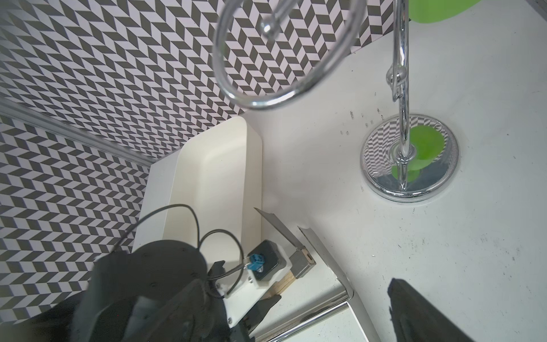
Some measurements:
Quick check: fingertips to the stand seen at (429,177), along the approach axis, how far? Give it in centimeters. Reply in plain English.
Along where the gripper points, the separation between its tips and the stand seen at (429,177) is 18.9 centimeters.
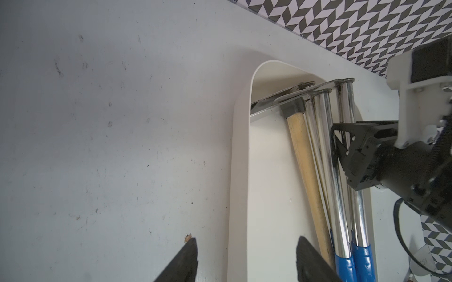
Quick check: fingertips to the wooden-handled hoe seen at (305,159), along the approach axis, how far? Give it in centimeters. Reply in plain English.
Along where the gripper points, the separation between its tips and the wooden-handled hoe seen at (305,159) is 17.9 centimeters.
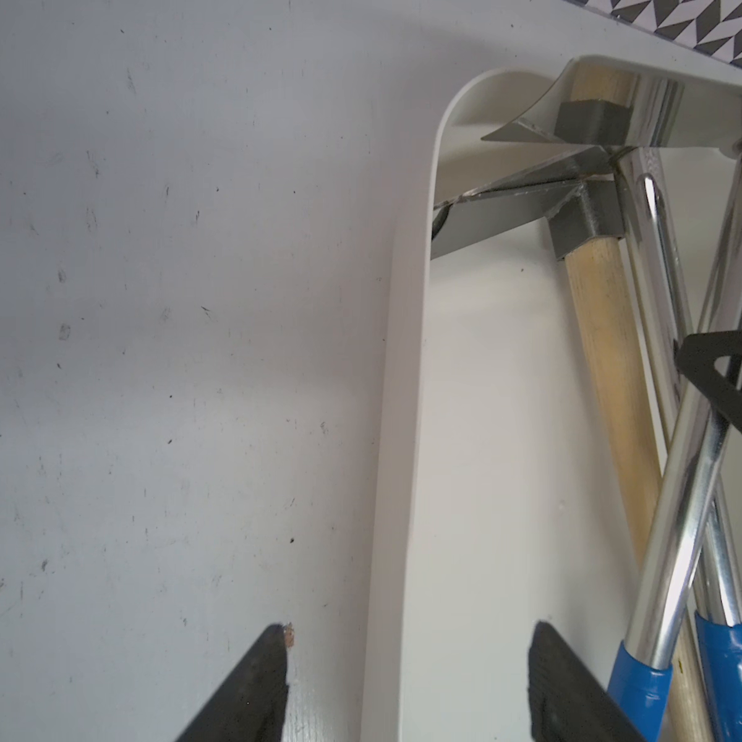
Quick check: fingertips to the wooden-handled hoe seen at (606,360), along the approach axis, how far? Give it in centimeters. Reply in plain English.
Along where the gripper points, the separation between its tips and the wooden-handled hoe seen at (606,360) is 16.3 centimeters.
